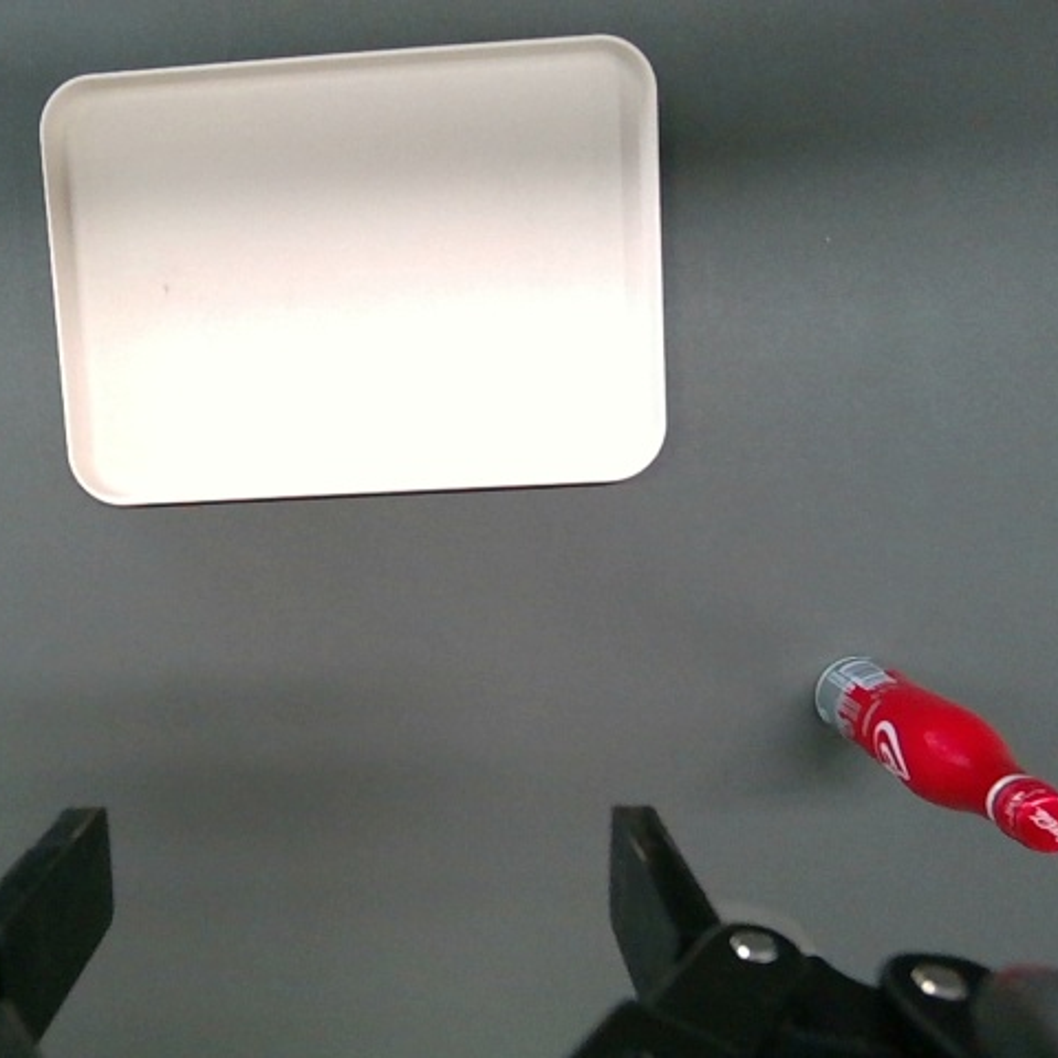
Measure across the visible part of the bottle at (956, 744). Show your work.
Actual span ≈ 4.9 cm
Edge pixels: (922, 797), (975, 716)
Span in pixels = √((975 − 922)² + (797 − 716)²) = 97 px
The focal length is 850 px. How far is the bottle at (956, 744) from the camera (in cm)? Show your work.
Depth = focal length × actual span ÷ span in pixels = 850 × 4.9 ÷ 97 = 42.9 cm
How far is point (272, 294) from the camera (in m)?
0.53
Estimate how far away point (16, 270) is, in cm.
53.3
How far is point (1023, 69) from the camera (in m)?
0.49
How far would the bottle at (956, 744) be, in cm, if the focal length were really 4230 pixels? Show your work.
Depth = focal length × actual span ÷ span in pixels = 4230 × 4.9 ÷ 97 = 213.7 cm
